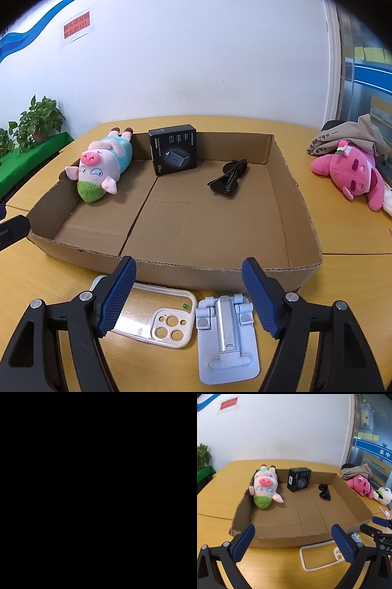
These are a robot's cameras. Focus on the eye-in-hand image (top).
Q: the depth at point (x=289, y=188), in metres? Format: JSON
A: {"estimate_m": 0.266}
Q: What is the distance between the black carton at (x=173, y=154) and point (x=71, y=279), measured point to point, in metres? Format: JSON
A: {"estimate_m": 0.314}
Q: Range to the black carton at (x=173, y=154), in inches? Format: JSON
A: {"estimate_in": 15.4}
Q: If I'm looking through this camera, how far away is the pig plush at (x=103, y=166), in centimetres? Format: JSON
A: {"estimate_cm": 32.9}
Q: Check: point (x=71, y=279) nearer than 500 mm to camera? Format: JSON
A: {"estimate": true}
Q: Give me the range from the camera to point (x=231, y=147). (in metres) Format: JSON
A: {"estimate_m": 0.429}
